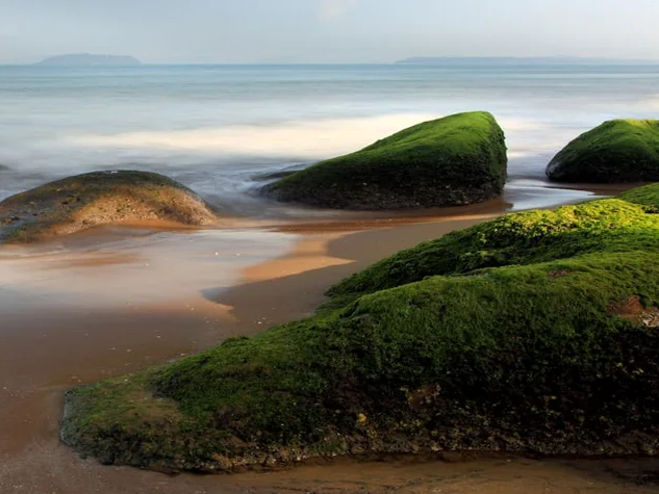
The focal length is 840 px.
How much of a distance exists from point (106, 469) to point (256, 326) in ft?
7.27

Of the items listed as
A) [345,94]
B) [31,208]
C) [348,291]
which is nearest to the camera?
[348,291]

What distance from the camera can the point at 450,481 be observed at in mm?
3613

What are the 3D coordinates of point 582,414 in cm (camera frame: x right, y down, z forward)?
(113, 76, 395)

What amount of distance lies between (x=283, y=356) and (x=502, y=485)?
114 centimetres

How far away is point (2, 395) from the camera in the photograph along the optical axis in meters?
4.37

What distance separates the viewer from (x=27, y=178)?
15.9 meters

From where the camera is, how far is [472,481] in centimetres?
363

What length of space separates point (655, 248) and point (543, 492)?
5.87 ft

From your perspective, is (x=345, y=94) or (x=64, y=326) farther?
(x=345, y=94)

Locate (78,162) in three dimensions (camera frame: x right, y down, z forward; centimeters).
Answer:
(-595, -201, 1935)

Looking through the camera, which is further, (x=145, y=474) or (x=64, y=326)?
(x=64, y=326)

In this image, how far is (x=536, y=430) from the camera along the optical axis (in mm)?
3898

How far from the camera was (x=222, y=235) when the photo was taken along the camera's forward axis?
32.7 ft

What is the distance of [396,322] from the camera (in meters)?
4.09

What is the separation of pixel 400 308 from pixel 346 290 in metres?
1.97

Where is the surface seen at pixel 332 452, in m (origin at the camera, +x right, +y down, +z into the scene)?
(0.01, 0.91, 3.70)

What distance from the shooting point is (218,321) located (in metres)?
5.85

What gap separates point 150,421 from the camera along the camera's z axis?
3788mm

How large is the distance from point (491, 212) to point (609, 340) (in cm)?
849

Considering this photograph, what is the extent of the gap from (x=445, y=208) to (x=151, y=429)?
932cm

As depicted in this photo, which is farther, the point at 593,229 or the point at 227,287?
the point at 227,287

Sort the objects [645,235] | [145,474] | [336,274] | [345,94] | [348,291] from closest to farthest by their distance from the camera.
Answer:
[145,474] < [645,235] < [348,291] < [336,274] < [345,94]
